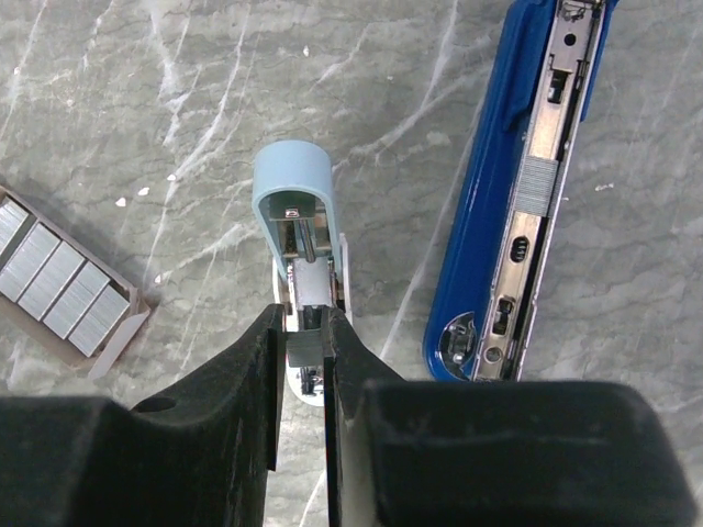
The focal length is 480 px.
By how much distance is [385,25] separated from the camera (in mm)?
186

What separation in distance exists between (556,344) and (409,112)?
0.360 feet

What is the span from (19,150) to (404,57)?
0.541ft

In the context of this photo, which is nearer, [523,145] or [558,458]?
[558,458]

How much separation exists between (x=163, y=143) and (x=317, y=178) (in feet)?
0.325

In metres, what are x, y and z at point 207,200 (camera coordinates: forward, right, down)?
(0.193, -0.060, -0.026)

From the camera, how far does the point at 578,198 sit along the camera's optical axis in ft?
0.626

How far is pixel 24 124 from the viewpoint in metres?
0.191

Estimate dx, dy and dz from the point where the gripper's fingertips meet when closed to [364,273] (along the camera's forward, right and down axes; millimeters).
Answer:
(46, 19, -14)

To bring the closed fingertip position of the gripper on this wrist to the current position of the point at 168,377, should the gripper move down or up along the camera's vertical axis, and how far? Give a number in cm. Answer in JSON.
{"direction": "down", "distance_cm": 3.1}

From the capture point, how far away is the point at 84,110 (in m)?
0.190

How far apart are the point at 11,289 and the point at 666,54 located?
0.278 meters

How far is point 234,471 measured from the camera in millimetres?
64

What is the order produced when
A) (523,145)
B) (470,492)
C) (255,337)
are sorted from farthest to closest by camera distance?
1. (523,145)
2. (255,337)
3. (470,492)

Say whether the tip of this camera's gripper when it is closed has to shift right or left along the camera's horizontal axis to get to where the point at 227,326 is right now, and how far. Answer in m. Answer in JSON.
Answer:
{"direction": "left", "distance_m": 0.038}

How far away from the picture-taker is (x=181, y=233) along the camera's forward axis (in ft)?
0.638

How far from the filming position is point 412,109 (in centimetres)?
18.8

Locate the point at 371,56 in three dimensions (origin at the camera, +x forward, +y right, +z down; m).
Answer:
(0.187, 0.008, -0.081)

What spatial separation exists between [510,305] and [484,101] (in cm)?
7.9

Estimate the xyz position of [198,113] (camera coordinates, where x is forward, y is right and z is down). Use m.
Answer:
(0.190, -0.062, -0.061)

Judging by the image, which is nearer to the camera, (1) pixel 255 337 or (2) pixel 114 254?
(1) pixel 255 337

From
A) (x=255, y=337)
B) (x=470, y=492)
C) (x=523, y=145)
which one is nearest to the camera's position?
(x=470, y=492)

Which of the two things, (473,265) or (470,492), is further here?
(473,265)

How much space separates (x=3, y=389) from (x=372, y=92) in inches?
8.09

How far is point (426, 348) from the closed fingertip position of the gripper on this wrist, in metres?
0.064

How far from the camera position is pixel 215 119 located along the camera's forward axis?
0.190 metres

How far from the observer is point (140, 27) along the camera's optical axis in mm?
187
